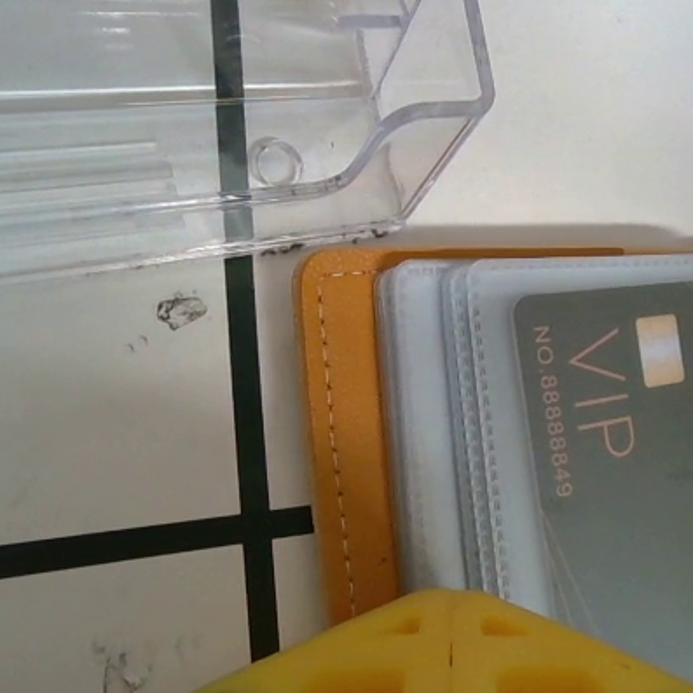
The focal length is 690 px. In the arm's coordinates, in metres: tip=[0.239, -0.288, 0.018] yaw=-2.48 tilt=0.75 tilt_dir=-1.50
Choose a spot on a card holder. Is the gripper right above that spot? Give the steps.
Card holder: at (349, 528)
Where the gripper would land: (416, 610)
Gap right in the picture ~ -0.014 m
Gap up in the picture ~ 0.013 m
Picture right, in the arm's axes = (cos(yaw), sin(yaw)) = (cos(-2.48), sin(-2.48)) = (-0.789, -0.614)
Picture up, in the arm's axes = (-sin(yaw), cos(yaw)) = (0.614, -0.789)
Move = gap right * picture right + gap up * picture up = -0.014 * (-0.789, -0.614) + 0.013 * (0.614, -0.789) = (0.019, -0.002) m
Goal = tip + move = (0.239, -0.288) + (0.019, -0.002) = (0.258, -0.290) m
Length of the move = sqrt(0.019**2 + (-0.002)**2) = 0.019 m
Lined up (within 0.02 m)? 0.019 < 0.02, so yes
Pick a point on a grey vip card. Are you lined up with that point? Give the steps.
Grey vip card: at (672, 475)
Where the gripper would land: (416, 610)
Gap right in the picture ~ 0.036 m
Gap up in the picture ~ 0.020 m
Picture right, in the arm's axes = (cos(yaw), sin(yaw)) = (cos(-2.48), sin(-2.48)) = (-0.789, -0.614)
Picture up, in the arm's axes = (-sin(yaw), cos(yaw)) = (0.614, -0.789)
Move = gap right * picture right + gap up * picture up = 0.036 * (-0.789, -0.614) + 0.020 * (0.614, -0.789) = (-0.016, -0.038) m
Goal = tip + move = (0.239, -0.288) + (-0.016, -0.038) = (0.223, -0.326) m
Length of the move = sqrt((-0.016)**2 + (-0.038)**2) = 0.041 m
Lined up (within 0.02 m)? 0.041 >= 0.02, so no
